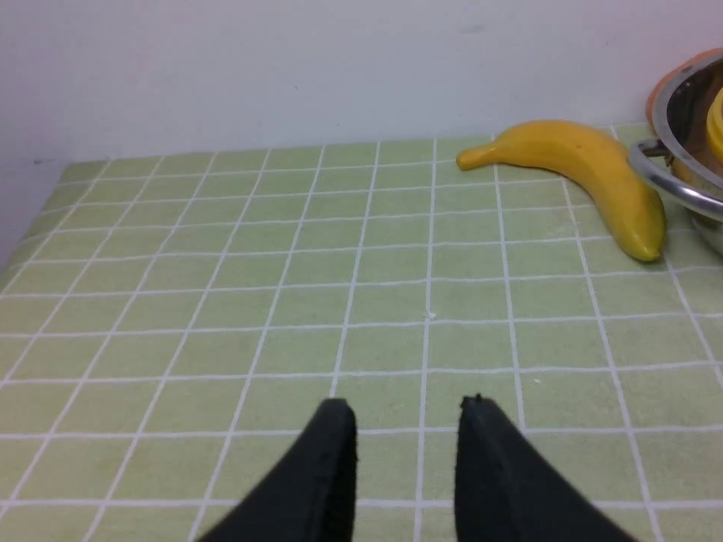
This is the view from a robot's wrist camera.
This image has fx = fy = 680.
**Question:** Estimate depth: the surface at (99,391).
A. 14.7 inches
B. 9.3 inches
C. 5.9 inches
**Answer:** A. 14.7 inches

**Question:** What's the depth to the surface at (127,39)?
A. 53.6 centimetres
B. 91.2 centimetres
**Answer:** A. 53.6 centimetres

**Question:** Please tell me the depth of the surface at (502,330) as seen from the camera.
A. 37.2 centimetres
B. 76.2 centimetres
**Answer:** A. 37.2 centimetres

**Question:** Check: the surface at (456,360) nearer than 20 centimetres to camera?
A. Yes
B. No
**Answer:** B. No

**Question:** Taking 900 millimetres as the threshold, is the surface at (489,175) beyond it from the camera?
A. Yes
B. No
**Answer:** B. No

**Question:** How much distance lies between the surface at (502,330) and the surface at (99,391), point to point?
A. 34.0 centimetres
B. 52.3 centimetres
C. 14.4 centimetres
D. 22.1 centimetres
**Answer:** D. 22.1 centimetres

